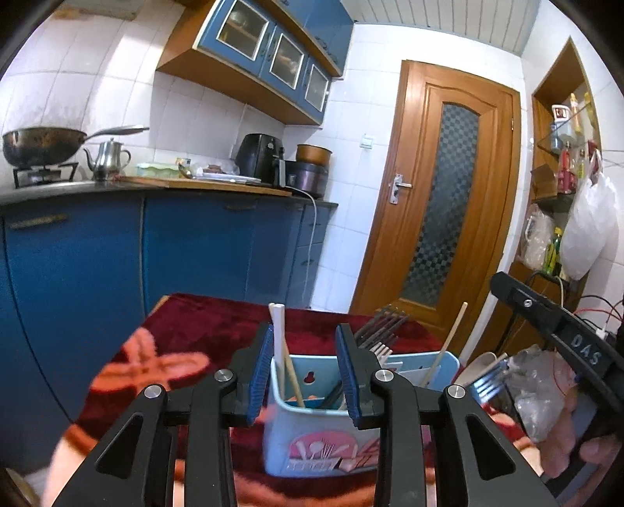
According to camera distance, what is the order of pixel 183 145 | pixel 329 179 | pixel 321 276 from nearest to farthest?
pixel 183 145
pixel 329 179
pixel 321 276

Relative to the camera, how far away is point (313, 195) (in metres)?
1.398

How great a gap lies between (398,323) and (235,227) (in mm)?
744

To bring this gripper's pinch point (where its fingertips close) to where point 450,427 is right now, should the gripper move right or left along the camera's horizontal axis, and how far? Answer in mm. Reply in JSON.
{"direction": "right", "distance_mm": 44}

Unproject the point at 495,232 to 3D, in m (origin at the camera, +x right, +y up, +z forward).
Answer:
(1.135, 0.207, 1.112)

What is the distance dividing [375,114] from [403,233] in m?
0.809

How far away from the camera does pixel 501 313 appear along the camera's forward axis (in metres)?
1.015

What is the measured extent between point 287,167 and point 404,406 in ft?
4.795

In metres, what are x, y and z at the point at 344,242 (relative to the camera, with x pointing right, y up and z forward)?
(0.251, 0.160, 1.578)

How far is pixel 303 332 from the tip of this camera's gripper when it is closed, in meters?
0.288

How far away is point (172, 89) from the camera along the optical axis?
29.94 inches

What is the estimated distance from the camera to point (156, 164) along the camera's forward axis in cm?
78.1

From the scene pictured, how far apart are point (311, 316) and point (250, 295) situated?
2.068 feet

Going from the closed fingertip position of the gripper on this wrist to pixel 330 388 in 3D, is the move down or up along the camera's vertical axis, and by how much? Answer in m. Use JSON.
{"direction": "down", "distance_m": 0.076}

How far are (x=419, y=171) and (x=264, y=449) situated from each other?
1439mm

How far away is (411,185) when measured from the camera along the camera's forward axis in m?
1.229

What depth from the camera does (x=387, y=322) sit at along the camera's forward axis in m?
0.179

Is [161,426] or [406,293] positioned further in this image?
[406,293]

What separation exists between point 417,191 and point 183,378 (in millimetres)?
1391

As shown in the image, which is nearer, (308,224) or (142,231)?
(142,231)

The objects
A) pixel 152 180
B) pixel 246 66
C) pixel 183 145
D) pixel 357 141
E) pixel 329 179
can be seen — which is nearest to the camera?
pixel 152 180

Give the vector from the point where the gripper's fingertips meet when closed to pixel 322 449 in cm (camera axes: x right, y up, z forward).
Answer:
(1.2, -10.5, 1.5)

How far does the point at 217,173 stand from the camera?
0.907m

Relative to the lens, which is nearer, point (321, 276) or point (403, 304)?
point (403, 304)

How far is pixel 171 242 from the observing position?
59.5cm

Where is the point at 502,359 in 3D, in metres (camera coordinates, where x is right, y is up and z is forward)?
(0.191, -0.090, 0.165)

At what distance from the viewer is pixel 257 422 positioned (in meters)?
0.214
